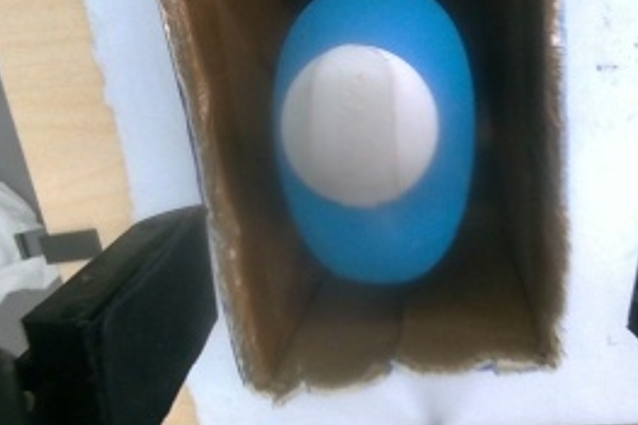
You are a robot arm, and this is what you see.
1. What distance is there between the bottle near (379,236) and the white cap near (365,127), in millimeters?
~41 millimeters.
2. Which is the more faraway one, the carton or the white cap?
The carton.
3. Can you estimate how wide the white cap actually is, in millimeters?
~32 millimeters.
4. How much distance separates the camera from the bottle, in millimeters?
~138 millimeters.
